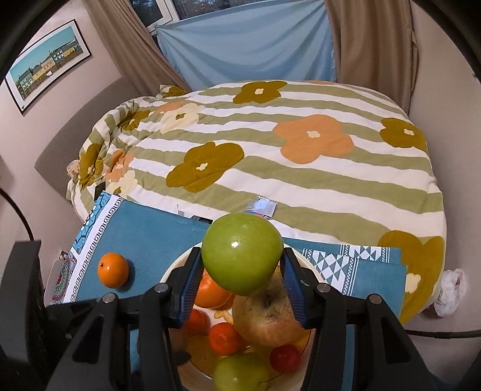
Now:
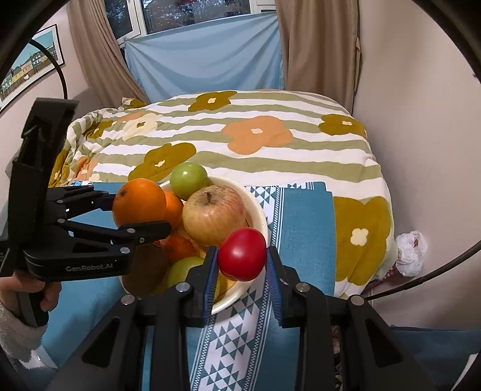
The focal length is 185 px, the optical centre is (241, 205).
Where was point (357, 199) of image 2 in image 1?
[416, 236]
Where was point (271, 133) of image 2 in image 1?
[328, 138]
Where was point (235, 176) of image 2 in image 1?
[289, 190]
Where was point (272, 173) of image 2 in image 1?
[330, 193]
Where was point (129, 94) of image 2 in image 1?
[166, 81]
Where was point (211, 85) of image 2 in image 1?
[255, 73]
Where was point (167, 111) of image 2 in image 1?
[209, 102]
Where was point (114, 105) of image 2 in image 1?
[152, 92]
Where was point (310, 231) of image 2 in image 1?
hidden
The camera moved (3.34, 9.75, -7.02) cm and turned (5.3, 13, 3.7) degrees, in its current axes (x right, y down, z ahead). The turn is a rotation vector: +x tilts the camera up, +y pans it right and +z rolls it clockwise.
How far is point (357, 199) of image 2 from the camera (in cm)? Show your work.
Same point in image 1: (416, 236)
Lens distortion: too large to triangulate
Depth ~ 44.3 cm
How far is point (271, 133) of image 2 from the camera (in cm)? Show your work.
Same point in image 1: (328, 138)
Lens distortion: too large to triangulate
Depth ~ 69.0 cm
